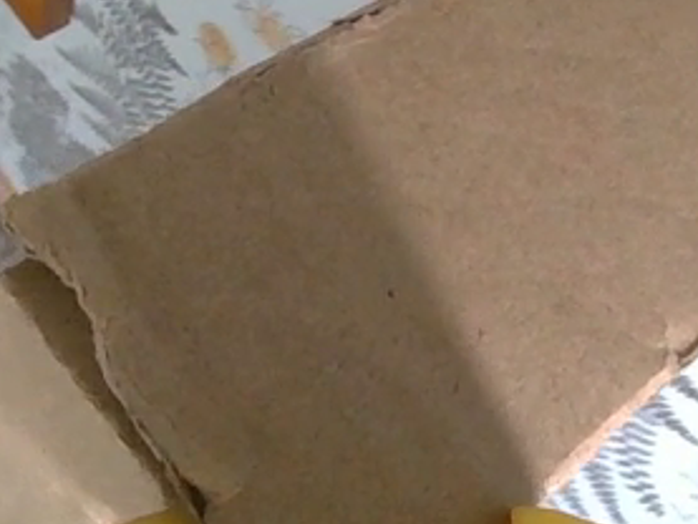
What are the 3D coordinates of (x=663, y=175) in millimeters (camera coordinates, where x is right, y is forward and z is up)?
(36, 111, 10)

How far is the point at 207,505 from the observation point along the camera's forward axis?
0.278ft

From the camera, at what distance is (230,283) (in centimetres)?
9.0

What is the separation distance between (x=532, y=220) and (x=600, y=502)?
26.7 cm

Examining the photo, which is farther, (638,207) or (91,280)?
(638,207)

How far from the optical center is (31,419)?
102 mm

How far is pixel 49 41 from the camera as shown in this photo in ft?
1.535

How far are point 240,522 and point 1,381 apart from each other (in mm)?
33

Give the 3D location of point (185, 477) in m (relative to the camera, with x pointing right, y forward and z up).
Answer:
(-0.014, 0.084, -0.018)

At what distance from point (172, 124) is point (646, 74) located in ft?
0.187

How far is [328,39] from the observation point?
0.100 meters

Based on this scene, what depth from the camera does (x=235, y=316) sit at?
0.089 metres

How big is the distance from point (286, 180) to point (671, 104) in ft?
0.162

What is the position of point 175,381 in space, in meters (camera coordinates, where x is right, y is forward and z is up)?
(-0.015, 0.086, -0.010)

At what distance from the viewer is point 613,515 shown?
345 mm

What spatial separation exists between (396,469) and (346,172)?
0.028 metres

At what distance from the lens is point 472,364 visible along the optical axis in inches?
3.79

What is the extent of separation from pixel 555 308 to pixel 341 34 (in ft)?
0.118

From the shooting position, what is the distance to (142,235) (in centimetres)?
8.8
